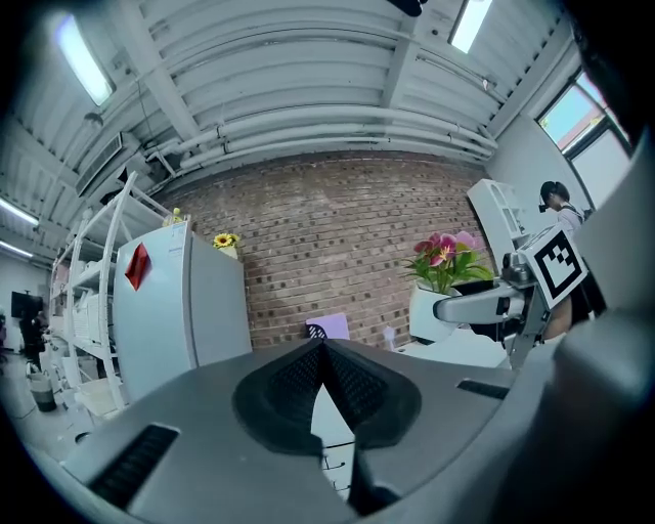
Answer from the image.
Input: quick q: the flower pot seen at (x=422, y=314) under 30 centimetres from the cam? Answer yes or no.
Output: Yes
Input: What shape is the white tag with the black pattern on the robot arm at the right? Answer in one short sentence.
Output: The tag is square.
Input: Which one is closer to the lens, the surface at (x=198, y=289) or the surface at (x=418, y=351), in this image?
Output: The surface at (x=198, y=289)
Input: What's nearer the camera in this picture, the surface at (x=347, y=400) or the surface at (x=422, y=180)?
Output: The surface at (x=347, y=400)
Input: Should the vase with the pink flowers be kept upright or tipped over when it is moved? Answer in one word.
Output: Upright
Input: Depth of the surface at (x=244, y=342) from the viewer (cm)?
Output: 76.7 centimetres
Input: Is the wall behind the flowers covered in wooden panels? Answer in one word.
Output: No
